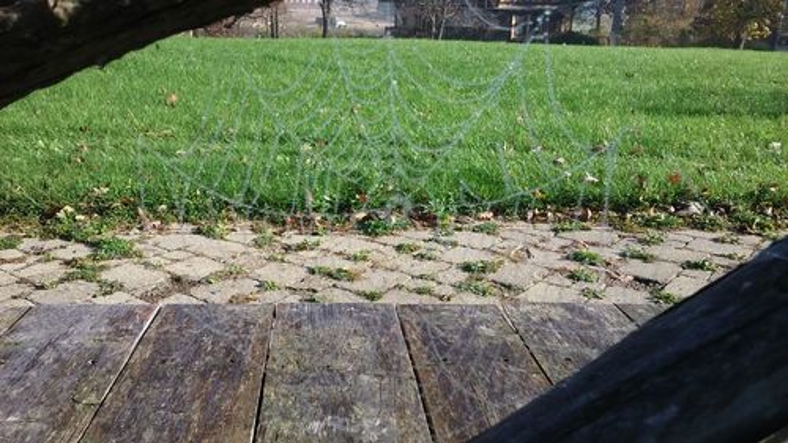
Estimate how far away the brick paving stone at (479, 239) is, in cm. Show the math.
Edge pixels: (452, 236), (499, 241)
True size ≈ 27.6 cm
Size in the image = √((499 - 452)² + (241 - 236)²) = 47 px
Focal length ≈ 770 px
Distance = focal length × true size / size in the image = 770 × 27.6 / 47 = 452.2 cm
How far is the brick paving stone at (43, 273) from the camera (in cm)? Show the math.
Edge pixels: (19, 278), (66, 266)
True size ≈ 23.8 cm
Size in the image = √((66 - 19)² + (278 - 266)²) = 49 px
Distance = focal length × true size / size in the image = 770 × 23.8 / 49 = 374.0 cm
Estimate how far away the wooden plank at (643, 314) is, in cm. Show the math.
Edge pixels: (616, 306), (666, 307)
True size ≈ 11.9 cm
Size in the image = √((666 - 616)² + (307 - 306)²) = 50 px
Distance = focal length × true size / size in the image = 770 × 11.9 / 50 = 183.3 cm
